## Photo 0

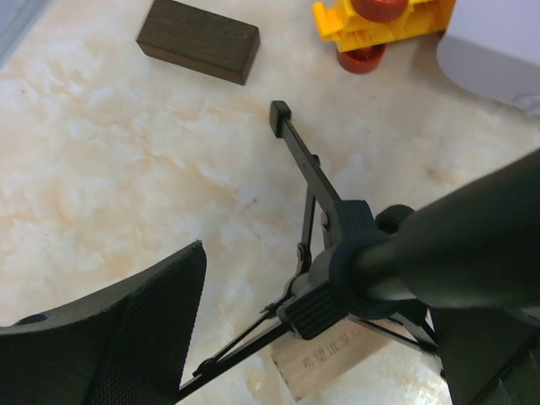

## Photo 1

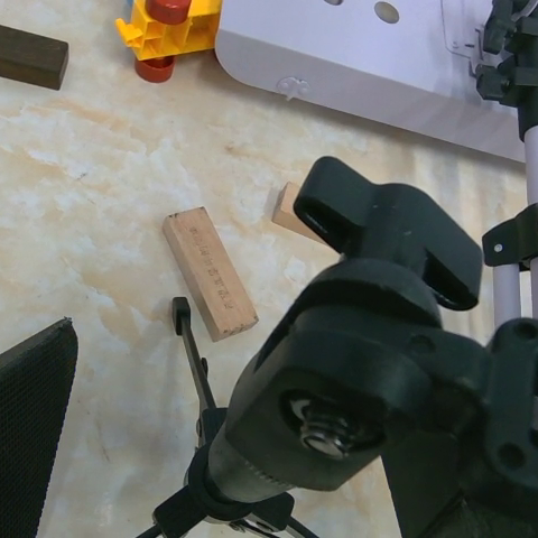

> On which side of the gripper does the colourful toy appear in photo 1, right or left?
left
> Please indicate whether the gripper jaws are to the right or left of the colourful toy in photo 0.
left
